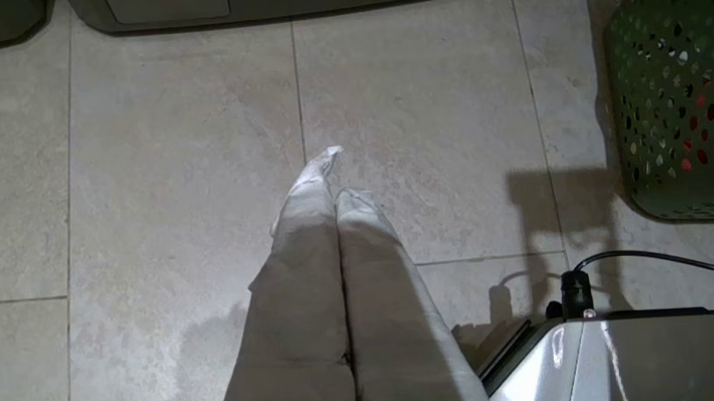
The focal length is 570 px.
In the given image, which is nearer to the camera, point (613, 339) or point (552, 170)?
point (613, 339)

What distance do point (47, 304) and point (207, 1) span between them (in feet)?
1.586

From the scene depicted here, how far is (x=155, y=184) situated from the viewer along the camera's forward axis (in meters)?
0.806

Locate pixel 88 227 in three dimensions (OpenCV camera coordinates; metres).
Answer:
(-0.385, 0.038, 0.778)

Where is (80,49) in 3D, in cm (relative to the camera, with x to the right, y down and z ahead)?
(-42.8, -23.5, 85.0)

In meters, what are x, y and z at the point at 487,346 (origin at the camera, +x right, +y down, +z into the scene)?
(0.168, 0.193, 0.777)

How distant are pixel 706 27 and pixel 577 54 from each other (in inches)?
10.15

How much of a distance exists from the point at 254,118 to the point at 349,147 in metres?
0.146

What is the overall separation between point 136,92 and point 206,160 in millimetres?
156

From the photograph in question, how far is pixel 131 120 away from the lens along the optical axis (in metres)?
0.827

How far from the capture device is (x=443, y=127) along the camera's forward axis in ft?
2.853

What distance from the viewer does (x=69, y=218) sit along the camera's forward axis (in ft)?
2.555

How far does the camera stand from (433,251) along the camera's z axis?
0.817 metres

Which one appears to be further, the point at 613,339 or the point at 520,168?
the point at 520,168

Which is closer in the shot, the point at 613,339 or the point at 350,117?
the point at 613,339

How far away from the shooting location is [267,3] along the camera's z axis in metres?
0.837

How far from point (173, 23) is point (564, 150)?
1.971 ft

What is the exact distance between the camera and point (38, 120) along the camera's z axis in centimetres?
81.1

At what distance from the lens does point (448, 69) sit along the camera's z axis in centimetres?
89.6

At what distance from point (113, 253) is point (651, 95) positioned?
739mm

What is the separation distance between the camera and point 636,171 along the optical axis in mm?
822
